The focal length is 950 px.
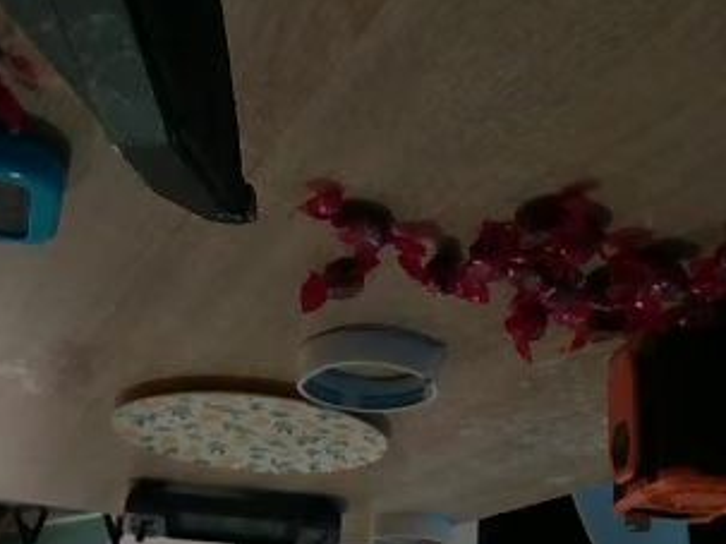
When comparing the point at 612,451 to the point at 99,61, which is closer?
the point at 99,61

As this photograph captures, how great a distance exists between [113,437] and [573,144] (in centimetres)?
49.3

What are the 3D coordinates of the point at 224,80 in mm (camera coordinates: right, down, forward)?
(-15, -20, 104)

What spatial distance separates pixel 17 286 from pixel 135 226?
3.95 inches

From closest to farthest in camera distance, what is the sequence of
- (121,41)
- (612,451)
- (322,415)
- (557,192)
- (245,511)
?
1. (121,41)
2. (557,192)
3. (612,451)
4. (322,415)
5. (245,511)

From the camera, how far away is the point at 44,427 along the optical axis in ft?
2.283

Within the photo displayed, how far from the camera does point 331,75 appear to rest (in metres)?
0.301

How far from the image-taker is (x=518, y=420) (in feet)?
2.046

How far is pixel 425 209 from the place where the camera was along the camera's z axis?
37.5 cm

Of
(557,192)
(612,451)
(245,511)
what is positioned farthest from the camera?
(245,511)

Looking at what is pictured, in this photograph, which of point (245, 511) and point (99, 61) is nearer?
point (99, 61)

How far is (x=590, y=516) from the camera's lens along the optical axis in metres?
1.121

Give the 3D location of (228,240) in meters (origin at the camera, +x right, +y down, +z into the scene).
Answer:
(-0.056, -0.013, 0.411)

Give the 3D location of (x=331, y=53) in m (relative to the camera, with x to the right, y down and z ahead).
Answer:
(-0.009, -0.065, 0.293)

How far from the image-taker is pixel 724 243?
0.384 m

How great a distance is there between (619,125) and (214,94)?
23.9cm

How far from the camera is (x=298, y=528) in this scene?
0.844 m

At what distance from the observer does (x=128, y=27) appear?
7.5 centimetres

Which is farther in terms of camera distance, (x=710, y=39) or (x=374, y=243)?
(x=374, y=243)

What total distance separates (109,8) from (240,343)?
17.90 inches

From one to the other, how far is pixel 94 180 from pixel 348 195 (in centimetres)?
9.6

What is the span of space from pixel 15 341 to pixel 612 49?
1.262 ft

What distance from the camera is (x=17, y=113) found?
322mm
